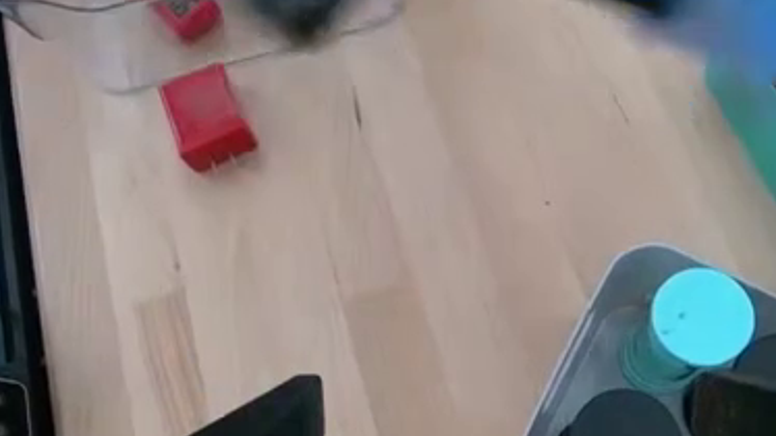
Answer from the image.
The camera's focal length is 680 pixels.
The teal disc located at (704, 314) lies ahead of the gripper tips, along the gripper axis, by 17.6 centimeters.
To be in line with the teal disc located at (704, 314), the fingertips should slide 9.8 centimeters to the right.
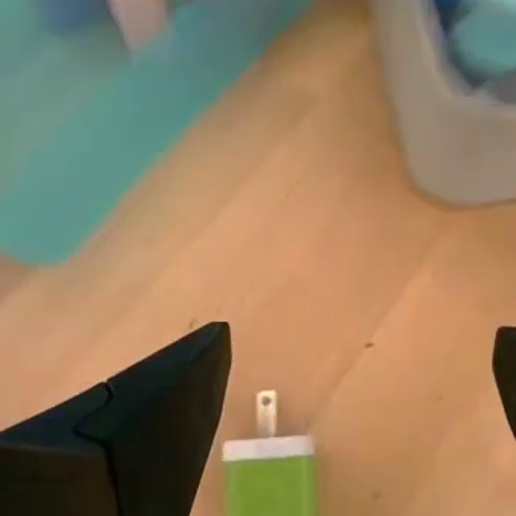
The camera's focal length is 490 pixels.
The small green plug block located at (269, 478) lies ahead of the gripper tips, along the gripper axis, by 3.3 centimeters.
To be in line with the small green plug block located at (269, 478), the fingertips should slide 2.5 centimeters to the left.
